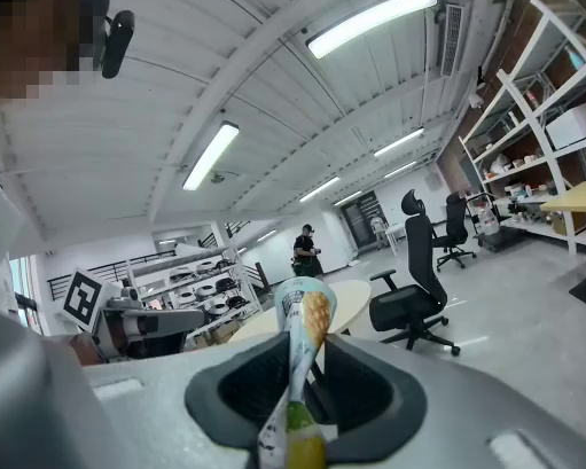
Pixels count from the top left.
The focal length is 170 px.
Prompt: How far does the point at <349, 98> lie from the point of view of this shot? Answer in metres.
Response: 2.04 m

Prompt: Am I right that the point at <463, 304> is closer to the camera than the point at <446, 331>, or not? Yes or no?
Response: No

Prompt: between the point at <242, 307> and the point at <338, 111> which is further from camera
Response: The point at <242, 307>

